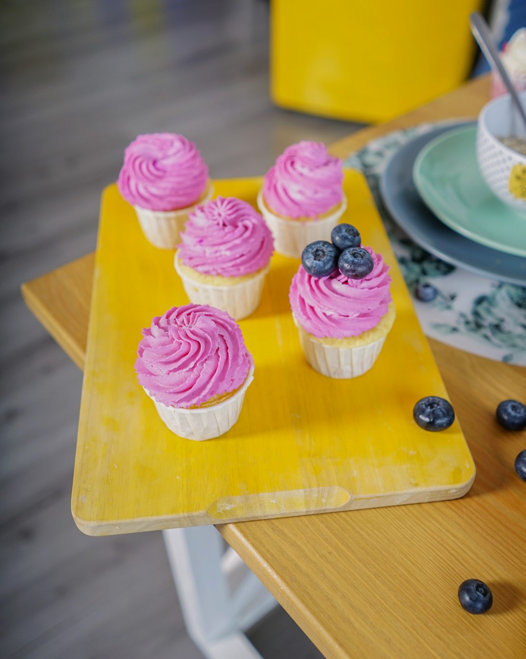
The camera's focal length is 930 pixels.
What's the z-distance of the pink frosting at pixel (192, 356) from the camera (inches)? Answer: 18.7 in
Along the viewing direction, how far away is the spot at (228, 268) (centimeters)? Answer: 54.9 cm
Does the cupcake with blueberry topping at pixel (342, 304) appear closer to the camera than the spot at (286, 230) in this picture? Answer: Yes
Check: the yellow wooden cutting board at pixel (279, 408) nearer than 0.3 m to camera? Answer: No
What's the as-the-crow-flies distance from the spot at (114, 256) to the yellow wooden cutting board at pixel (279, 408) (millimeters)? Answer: 173 mm
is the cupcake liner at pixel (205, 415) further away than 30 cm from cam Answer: Yes
